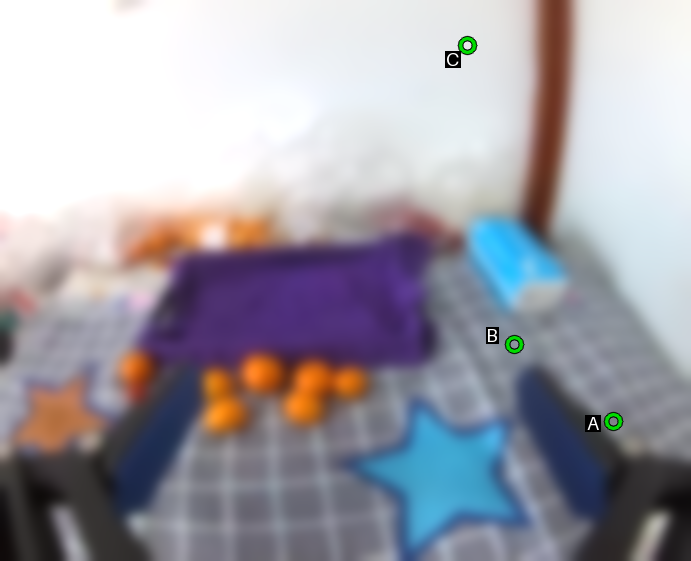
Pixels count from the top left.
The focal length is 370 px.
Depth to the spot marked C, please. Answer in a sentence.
The range from the camera to the spot marked C is 54.7 cm.
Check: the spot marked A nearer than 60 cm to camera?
Yes.
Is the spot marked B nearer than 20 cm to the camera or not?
No.
